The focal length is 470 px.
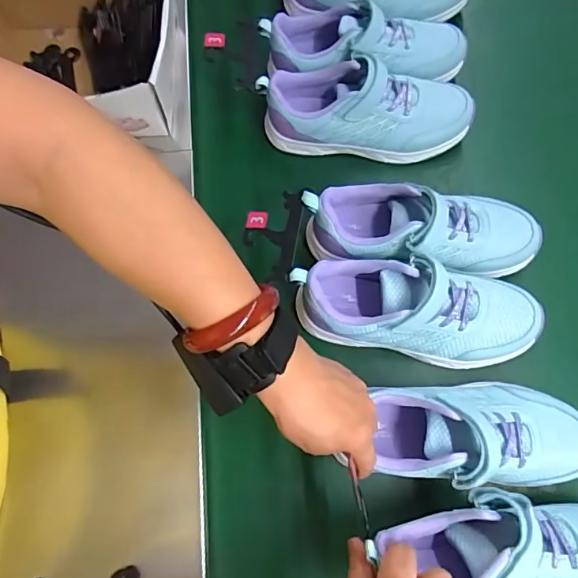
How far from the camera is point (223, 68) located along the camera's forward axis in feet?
1.735

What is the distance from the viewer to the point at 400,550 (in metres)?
0.339

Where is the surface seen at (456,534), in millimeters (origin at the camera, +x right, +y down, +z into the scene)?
(136, 200, 388)

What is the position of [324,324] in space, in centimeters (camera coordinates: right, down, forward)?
(3.4, 3.4, 46.3)

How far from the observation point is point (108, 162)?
10.02 inches

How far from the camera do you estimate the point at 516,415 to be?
0.421 meters

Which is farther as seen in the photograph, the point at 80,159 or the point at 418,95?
the point at 418,95

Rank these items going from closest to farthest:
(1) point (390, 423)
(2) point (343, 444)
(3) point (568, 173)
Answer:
(2) point (343, 444) < (1) point (390, 423) < (3) point (568, 173)

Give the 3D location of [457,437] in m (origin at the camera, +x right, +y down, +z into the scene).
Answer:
(0.144, 0.126, 0.405)

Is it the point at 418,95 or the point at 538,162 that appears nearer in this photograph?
the point at 418,95

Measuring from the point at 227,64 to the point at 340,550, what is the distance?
0.517 meters

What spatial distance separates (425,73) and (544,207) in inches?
14.05

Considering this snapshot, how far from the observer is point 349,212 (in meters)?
0.523

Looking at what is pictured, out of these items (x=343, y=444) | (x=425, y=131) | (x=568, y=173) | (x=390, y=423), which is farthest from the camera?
(x=568, y=173)

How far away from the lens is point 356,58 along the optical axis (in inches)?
19.72

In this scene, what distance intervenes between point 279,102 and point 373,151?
0.122m

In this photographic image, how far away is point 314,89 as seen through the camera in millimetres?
549

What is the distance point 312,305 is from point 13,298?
362 millimetres

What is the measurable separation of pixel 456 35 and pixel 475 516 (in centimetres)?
50.7

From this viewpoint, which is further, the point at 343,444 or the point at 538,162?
the point at 538,162

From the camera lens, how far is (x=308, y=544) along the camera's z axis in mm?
454

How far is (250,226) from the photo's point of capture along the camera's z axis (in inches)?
19.09

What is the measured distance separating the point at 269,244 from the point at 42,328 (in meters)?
0.319
